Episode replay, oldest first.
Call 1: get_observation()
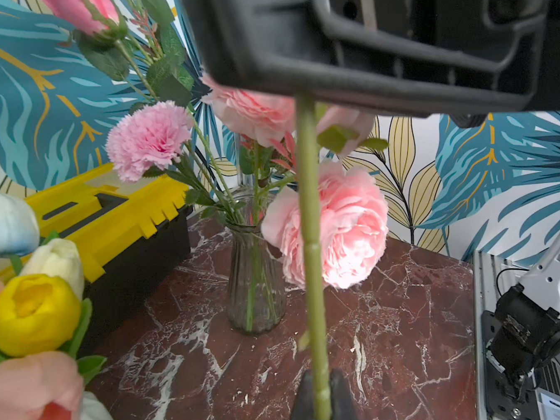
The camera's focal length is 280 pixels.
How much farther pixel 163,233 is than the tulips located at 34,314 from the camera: 40 cm.
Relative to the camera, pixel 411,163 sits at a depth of 68 cm.
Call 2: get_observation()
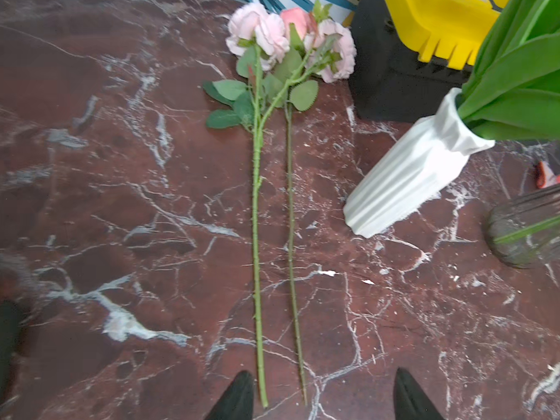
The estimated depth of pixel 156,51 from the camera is 39 cm.
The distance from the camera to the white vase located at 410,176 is 24 cm.
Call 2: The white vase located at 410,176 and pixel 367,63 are 23 cm apart.
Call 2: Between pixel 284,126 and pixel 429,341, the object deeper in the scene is pixel 284,126.
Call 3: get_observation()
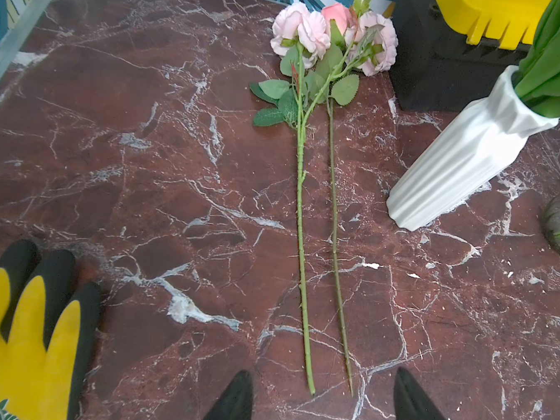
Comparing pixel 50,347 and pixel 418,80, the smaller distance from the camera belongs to pixel 50,347.
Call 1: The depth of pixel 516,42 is 6 cm.
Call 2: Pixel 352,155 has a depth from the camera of 40 cm.
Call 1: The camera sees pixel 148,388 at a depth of 42 cm.
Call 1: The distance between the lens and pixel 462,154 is 60 cm.
